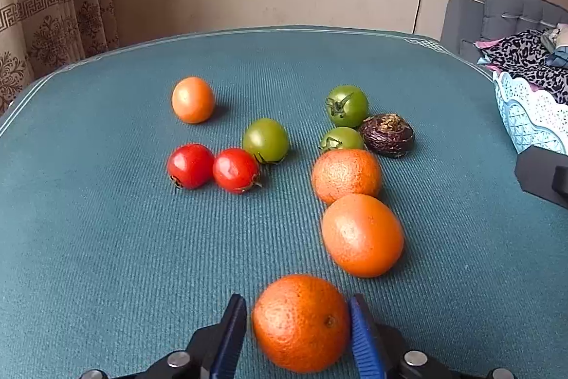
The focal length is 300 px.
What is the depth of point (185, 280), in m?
0.140
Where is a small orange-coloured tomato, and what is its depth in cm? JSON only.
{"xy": [192, 100], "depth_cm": 20.7}
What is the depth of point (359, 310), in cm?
10.8
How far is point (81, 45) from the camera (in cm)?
62.7
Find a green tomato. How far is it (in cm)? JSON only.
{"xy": [265, 140], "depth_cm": 18.0}
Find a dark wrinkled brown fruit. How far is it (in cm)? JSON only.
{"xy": [387, 135], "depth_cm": 19.8}
